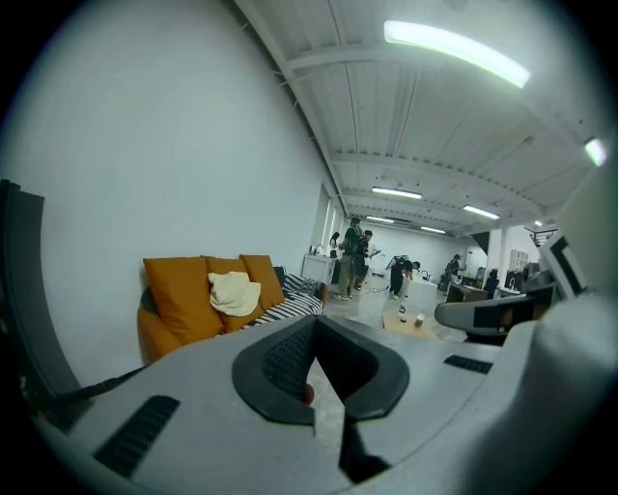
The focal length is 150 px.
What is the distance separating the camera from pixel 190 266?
692 millimetres

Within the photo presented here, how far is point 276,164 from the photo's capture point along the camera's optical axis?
1466 millimetres

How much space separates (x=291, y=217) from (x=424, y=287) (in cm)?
353.0

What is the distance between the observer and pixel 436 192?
2.96 metres

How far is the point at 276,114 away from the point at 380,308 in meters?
3.50

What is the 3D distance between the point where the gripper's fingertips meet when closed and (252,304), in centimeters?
100.2

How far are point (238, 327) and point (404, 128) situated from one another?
291.3 cm

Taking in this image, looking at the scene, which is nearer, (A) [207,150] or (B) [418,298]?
(A) [207,150]

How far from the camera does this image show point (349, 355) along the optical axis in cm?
7.0

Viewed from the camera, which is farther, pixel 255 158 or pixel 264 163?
pixel 264 163

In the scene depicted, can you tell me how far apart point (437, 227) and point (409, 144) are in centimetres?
362.4

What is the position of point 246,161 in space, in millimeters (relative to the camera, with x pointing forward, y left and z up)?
(1071, 557, 710)

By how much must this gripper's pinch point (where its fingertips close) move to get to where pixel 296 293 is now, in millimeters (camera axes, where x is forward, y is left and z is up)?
(1616, 199, -533)

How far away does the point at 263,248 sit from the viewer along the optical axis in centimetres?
152.9

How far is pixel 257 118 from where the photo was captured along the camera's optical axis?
3.349 ft

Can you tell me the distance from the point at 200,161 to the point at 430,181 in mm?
4015

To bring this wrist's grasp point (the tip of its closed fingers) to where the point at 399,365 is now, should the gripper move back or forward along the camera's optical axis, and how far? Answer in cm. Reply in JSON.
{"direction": "back", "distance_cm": 6.4}

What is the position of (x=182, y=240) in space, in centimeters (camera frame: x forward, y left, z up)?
(71.1, 79.4, 3.3)

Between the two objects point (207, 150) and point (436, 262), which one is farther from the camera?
point (436, 262)

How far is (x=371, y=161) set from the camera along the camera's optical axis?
2406mm

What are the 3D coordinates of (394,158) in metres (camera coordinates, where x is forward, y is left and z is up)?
(2.267, -1.530, 1.639)

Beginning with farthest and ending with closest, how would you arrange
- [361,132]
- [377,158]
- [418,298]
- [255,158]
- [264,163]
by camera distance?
1. [418,298]
2. [377,158]
3. [361,132]
4. [264,163]
5. [255,158]

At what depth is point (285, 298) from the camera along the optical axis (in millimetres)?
1523

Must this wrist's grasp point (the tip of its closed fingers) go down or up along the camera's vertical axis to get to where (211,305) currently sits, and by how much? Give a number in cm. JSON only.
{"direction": "down", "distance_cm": 29.1}

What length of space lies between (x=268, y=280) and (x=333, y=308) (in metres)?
1.53

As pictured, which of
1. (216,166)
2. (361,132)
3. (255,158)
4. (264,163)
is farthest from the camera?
(361,132)

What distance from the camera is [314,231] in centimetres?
314.6
